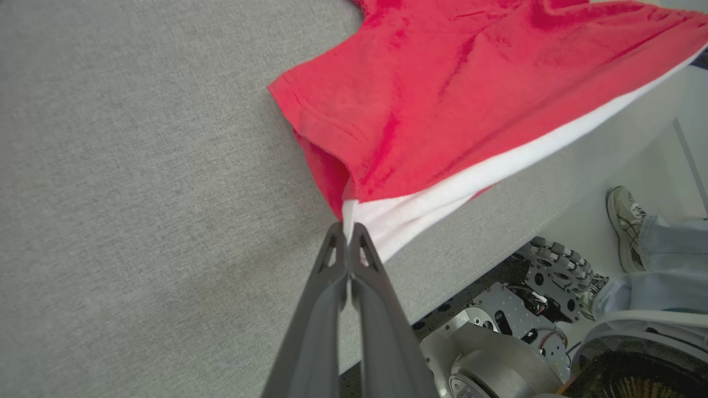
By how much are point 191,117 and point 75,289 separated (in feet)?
0.40

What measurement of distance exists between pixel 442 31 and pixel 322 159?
15.1 cm

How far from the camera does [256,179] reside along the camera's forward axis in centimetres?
18.0

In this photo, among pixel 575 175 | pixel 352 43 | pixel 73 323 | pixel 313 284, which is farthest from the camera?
pixel 575 175

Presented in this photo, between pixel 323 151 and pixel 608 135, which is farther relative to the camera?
pixel 608 135

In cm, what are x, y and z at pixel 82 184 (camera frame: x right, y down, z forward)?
(-15.9, -1.6, 15.0)

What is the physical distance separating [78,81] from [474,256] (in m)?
0.30

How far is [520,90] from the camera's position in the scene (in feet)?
0.67

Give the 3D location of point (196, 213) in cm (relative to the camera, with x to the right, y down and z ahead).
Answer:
(-10.0, 0.1, 16.9)

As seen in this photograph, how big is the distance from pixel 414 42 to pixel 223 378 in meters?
0.28

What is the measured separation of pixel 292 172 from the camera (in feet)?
0.62

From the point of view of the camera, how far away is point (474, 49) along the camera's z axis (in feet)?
0.69

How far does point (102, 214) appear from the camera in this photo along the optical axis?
0.15 meters

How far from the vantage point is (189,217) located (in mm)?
168

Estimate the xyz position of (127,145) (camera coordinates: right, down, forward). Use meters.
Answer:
(-0.137, -0.040, 0.158)

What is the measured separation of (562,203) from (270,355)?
11.45 inches

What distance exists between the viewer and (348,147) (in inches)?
6.54

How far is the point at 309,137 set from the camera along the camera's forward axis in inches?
6.70

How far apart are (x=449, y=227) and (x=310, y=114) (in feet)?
0.46

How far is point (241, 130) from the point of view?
17.9cm

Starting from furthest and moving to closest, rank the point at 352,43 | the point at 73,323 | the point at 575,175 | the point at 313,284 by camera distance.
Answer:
the point at 575,175 → the point at 352,43 → the point at 73,323 → the point at 313,284

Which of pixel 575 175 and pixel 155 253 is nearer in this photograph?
pixel 155 253
